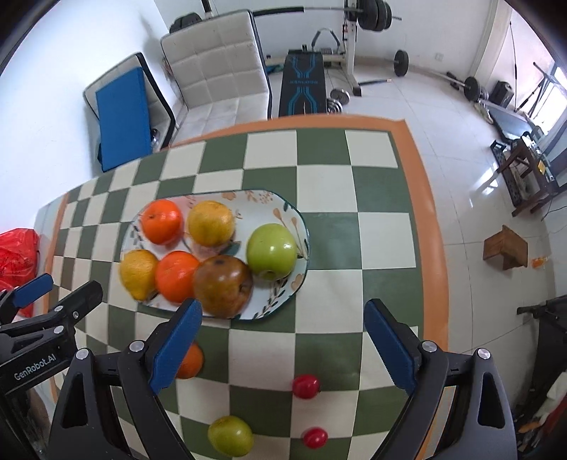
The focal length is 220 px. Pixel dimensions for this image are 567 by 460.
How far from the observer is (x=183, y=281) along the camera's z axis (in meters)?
0.215

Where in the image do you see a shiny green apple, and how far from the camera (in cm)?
[272, 250], 20.7 cm

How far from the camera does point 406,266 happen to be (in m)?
0.239

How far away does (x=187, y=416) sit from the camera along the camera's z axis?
0.209 m

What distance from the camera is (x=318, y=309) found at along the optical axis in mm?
240

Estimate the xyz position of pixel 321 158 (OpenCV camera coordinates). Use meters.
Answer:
(0.057, -0.118, 0.300)

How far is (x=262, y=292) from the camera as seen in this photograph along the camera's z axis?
0.243m

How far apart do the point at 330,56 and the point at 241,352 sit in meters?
2.031

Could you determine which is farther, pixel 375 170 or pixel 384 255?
pixel 375 170

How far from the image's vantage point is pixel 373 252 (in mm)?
251

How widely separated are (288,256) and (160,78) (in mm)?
1841

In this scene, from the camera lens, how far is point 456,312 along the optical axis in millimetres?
793

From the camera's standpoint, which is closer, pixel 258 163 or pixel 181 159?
pixel 258 163

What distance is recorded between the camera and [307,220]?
0.898ft

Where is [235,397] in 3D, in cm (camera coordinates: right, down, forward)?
(-5.9, 19.8, 21.6)

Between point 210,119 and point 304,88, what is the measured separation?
2.339 ft

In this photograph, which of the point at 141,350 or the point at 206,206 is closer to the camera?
the point at 141,350

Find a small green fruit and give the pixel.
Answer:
(230, 435)

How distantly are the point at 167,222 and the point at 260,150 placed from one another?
0.175 metres
